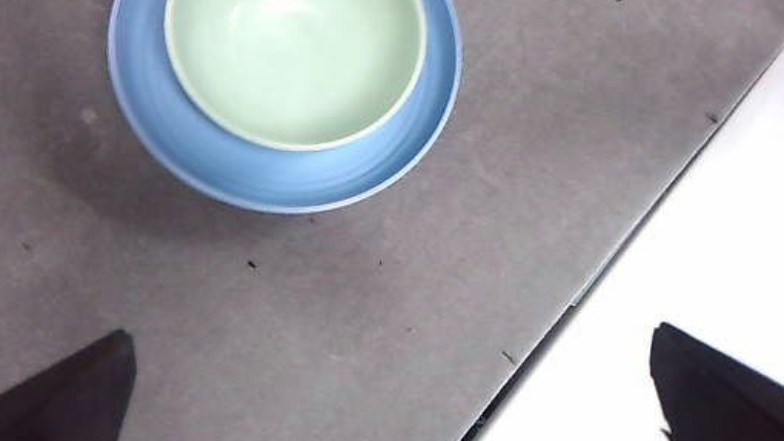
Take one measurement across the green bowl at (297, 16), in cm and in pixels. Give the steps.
True span ≈ 14.5 cm
Edges: (165, 29), (425, 29)
Span in the image = 425 - 165 = 260 px
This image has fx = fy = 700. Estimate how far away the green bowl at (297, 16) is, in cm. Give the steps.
Depth = focal length × true span / span in the image = 700 × 14.5 / 260 = 39.0 cm
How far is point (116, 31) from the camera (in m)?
0.389
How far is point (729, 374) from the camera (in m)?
0.100
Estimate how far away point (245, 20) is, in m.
0.425
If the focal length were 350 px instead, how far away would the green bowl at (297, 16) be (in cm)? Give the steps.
Depth = focal length × true span / span in the image = 350 × 14.5 / 260 = 19.5 cm
